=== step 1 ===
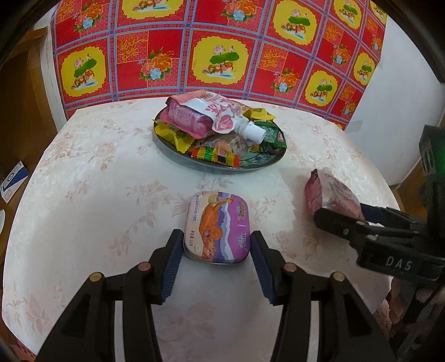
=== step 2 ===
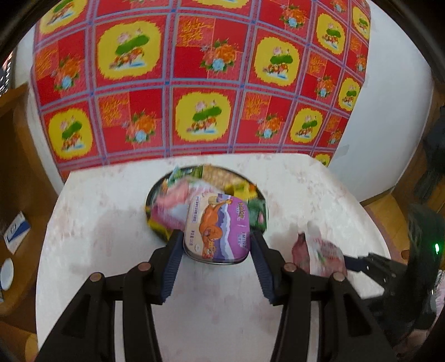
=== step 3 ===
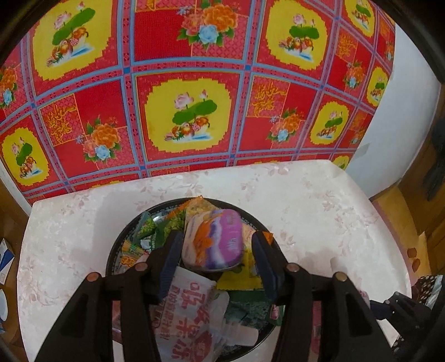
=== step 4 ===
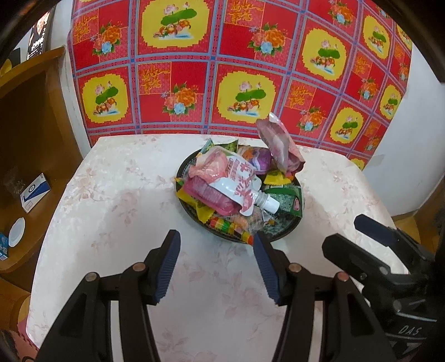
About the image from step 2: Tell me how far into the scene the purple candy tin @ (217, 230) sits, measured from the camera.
I'd say 119 mm.
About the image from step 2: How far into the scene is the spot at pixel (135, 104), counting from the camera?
265 mm, roughly.
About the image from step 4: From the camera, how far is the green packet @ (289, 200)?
The depth is 184 mm.
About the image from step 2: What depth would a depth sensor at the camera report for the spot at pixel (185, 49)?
That's 219 mm.
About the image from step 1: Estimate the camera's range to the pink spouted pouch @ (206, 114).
About 132 mm.
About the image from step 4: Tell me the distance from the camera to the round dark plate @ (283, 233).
That's 178 mm.
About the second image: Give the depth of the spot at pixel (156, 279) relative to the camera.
It's roughly 70 mm from the lens.
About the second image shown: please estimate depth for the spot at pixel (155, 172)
304 mm or so.
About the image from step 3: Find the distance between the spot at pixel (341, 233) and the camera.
About 194 mm from the camera.
